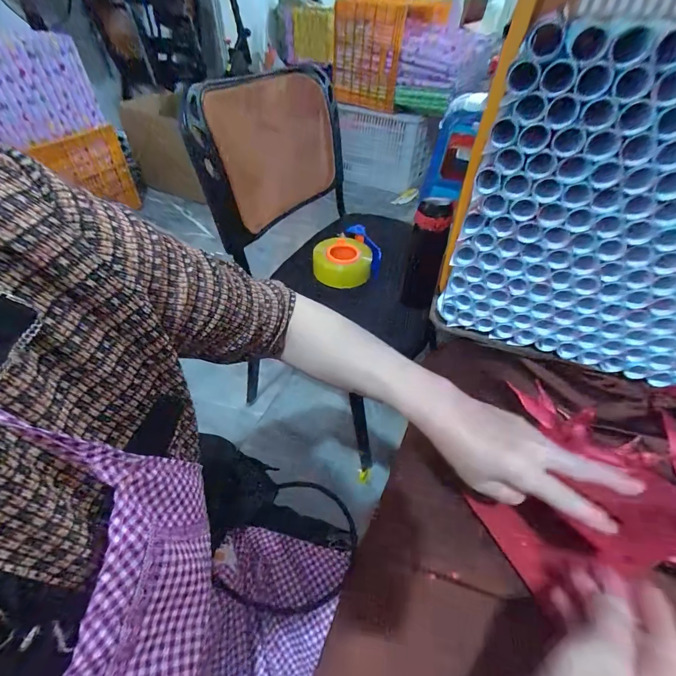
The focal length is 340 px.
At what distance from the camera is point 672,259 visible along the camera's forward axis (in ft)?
1.227

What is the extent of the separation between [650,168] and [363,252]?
0.493 metres

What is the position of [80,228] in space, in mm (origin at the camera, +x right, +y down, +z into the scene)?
(-134, -57, 176)

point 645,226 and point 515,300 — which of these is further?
point 515,300

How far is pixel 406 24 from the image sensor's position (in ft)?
4.339

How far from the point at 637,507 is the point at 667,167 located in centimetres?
34.2

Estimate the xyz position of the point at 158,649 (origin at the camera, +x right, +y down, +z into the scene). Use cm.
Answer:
(-10.7, 18.7, 20.4)

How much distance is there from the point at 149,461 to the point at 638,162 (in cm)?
49.9

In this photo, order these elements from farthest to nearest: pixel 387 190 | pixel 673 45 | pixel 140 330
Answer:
1. pixel 387 190
2. pixel 673 45
3. pixel 140 330

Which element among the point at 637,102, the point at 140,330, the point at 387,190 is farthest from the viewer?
the point at 387,190

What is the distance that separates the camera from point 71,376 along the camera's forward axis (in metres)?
0.188

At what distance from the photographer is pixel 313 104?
3.203 feet

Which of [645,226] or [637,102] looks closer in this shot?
[637,102]

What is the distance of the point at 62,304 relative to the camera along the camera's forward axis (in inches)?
7.01

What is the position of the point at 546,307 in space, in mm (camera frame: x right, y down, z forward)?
(283, -41, 462)

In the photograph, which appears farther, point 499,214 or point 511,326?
point 511,326

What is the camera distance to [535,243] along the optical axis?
1.362 ft

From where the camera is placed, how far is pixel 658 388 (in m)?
0.456

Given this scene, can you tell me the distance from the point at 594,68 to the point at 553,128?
0.050 m

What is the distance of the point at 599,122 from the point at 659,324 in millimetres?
259

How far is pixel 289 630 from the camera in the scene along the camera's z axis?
33.4 centimetres

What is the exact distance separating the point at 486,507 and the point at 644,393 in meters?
0.292

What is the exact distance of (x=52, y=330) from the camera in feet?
0.566
